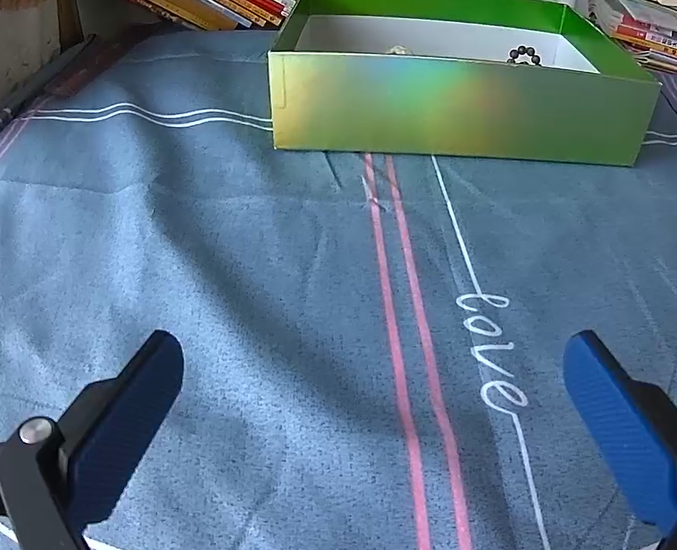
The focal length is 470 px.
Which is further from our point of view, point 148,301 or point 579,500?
point 148,301

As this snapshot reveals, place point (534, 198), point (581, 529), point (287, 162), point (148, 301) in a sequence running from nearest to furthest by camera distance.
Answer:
1. point (581, 529)
2. point (148, 301)
3. point (534, 198)
4. point (287, 162)

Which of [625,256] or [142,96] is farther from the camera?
[142,96]

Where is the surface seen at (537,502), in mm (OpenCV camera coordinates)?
(74, 91, 154)

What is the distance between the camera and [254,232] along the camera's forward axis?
0.259 metres

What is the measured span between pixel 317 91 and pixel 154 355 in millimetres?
227

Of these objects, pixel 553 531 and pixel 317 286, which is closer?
pixel 553 531

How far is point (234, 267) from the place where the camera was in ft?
0.786

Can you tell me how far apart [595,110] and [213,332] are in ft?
0.906

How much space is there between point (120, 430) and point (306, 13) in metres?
0.413

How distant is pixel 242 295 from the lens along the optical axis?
227 millimetres

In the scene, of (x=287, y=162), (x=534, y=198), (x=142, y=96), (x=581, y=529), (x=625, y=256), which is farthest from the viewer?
(x=142, y=96)

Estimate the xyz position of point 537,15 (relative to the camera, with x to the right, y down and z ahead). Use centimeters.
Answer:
(20.5, -26.3, 39.7)

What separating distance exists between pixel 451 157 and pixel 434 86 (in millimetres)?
57

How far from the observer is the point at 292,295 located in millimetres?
229

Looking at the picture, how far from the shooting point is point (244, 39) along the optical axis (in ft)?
1.497

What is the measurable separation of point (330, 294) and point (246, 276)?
1.74 inches

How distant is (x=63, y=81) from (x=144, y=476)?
42.7cm

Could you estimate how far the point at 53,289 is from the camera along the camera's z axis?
226 millimetres

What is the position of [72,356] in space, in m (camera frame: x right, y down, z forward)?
(-0.128, 0.043, 0.198)

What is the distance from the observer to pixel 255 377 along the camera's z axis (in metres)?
0.196

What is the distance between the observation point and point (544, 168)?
0.986 feet

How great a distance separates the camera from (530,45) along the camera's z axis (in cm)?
40.9
